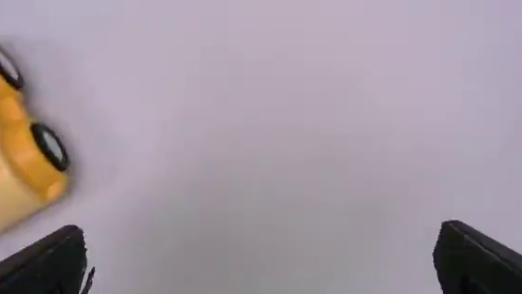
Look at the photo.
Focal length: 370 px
| gripper advance to level with the car near (1, 152) | 0.062 meters |
| lateral correction for the car near (1, 152) | left |
